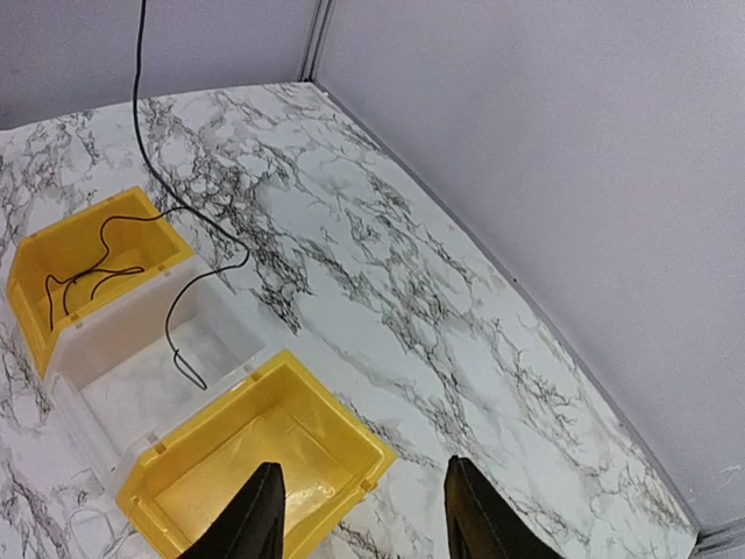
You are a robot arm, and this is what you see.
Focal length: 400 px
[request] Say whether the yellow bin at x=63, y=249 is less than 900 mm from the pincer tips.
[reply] yes
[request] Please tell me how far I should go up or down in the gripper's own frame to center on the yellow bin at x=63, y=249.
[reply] 31 mm down
